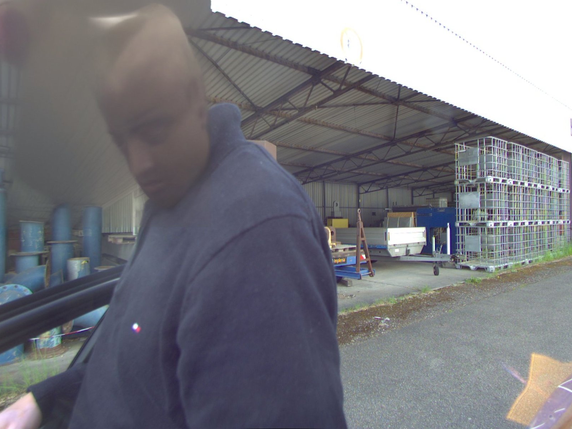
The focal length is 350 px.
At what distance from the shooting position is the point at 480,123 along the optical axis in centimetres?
1311

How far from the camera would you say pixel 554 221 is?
12644 millimetres

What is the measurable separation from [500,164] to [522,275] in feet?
9.35

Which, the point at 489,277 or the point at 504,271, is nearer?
the point at 489,277

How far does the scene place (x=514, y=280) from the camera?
25.8 feet

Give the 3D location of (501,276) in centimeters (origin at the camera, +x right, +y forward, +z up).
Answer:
(554, 837, -142)

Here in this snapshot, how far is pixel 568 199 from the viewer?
43.4 feet

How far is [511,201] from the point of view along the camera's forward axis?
35.2 feet

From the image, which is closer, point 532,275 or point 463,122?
point 532,275

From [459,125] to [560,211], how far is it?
5.06 meters

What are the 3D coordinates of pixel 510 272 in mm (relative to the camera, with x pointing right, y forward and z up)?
(5997, 8728, -1408)

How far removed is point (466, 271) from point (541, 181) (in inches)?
280

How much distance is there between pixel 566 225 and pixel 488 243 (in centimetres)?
658

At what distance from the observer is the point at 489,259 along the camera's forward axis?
32.8ft

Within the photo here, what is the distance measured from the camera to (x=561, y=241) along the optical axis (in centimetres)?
1375

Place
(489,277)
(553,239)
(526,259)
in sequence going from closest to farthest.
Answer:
(489,277) < (526,259) < (553,239)

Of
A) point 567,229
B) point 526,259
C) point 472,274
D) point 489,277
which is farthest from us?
point 567,229

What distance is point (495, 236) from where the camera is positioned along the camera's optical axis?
10.0 meters

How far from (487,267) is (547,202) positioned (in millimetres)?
6001

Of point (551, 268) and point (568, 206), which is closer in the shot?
point (551, 268)

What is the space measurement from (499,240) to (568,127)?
6.08 metres

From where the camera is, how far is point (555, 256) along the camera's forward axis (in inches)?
449

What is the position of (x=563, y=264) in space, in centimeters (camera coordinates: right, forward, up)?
(873, 1034, -142)
